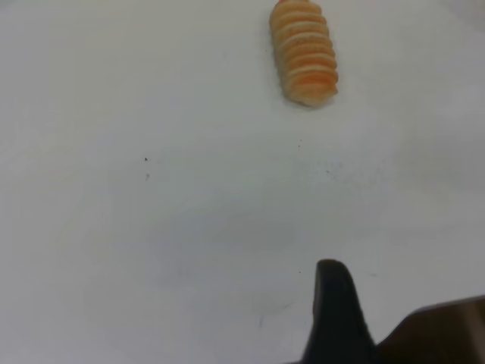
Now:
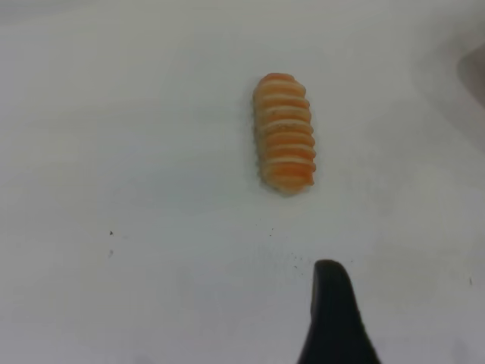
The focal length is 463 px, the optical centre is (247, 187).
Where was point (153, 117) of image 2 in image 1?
[175, 54]
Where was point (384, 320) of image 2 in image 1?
[423, 213]
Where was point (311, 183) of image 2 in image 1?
[335, 91]
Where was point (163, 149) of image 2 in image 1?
[187, 80]
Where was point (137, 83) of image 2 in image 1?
[158, 27]
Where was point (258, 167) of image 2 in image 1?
[281, 87]
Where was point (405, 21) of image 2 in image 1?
out of view
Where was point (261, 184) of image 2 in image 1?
[285, 102]
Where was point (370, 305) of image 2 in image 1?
[408, 201]
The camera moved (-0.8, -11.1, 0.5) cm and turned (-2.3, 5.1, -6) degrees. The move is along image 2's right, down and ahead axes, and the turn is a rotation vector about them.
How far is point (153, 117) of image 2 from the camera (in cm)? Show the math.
Same point in image 1: (175, 54)
Lens distortion: small
Without the rotation = (175, 54) rotated by (2.3, -5.1, 6) degrees = (147, 22)
Shift in y = 22 - 117 = -95 px
Pixels from centre = 22 - 187 = -165 px
Depth = (focal length * move down - pixels from centre * move ahead) / shift = (463 * (-11.1) - (-165) * 0.5) / (-95) = (-5139.3 - (-82.5)) / (-95) = -5056.8 / (-95) = 53.2 cm
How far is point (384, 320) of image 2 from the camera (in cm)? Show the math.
Same point in image 1: (423, 213)
Lens distortion: small
Without the rotation = (423, 213) rotated by (2.3, -5.1, 6) degrees = (374, 209)
Shift in y = 209 - 320 = -111 px
Pixels from centre = 209 - 187 = 22 px
Depth = (focal length * move down - pixels from centre * move ahead) / shift = (463 * (-11.1) - 22 * 0.5) / (-111) = (-5139.3 - 11) / (-111) = -5150.3 / (-111) = 46.4 cm
